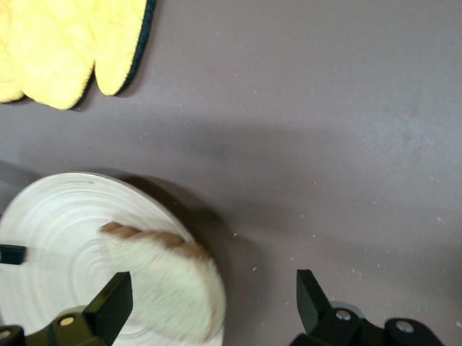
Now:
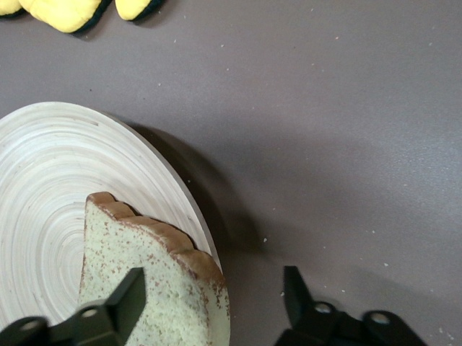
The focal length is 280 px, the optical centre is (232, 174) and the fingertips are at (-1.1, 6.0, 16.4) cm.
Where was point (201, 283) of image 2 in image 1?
[193, 260]
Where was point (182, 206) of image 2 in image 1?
[167, 219]
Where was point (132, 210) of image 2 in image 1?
[133, 229]
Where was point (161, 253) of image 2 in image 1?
[161, 251]
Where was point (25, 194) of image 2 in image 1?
[49, 244]
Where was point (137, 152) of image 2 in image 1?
[126, 195]
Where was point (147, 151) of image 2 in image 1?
[133, 193]
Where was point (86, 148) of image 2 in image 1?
[87, 199]
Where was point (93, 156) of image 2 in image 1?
[94, 204]
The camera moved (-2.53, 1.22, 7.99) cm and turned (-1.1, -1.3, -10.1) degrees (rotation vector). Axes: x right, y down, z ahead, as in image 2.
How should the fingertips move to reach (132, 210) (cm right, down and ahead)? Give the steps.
In image 1: (133, 229)
Lens distortion: small
With the camera's turn undone = (133, 229) rotated by (1.1, 1.3, 10.1) degrees = (133, 206)
Parallax in y = 206 − 210 = -4 px, too small to triangulate
Depth by eye ≈ 22.1 cm
Right of the camera = (x − centre x) × depth / focal length = (132 − 232) × 22.1 / 280 = -7.9 cm
Down from the camera = (y − centre y) × depth / focal length = (210 − 174) × 22.1 / 280 = 2.8 cm
Offset = (right, down, depth) − fingertips = (-7.9, 2.8, 22.1) − (-1.1, 6.0, 16.4) = (-6.8, -3.2, 5.7) cm
Would closing now pinch that exact spot? no
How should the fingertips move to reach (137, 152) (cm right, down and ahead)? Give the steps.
In image 1: (126, 195)
Lens distortion: small
With the camera's turn undone = (126, 195) rotated by (1.1, 1.3, 10.1) degrees = (132, 171)
Parallax in y = 171 − 152 = 19 px
Pixels from centre = 171 − 174 = -3 px
Depth = (focal length × move down − pixels from centre × move ahead) / parallax = (280 × 1.22 − (-3) × 7.99) / 19 = (341.6 − (-23.97)) / 19 = 365.57 / 19 = 19.2 cm
Right of the camera = (x − centre x) × depth / focal length = (137 − 232) × 19.2 / 280 = -6.5 cm
Down from the camera = (y − centre y) × depth / focal length = (152 − 174) × 19.2 / 280 = -1.5 cm
Offset = (right, down, depth) − fingertips = (-6.5, -1.5, 19.2) − (-1.1, 6.0, 16.4) = (-5.4, -7.5, 2.8) cm
Would closing now pinch that exact spot? no
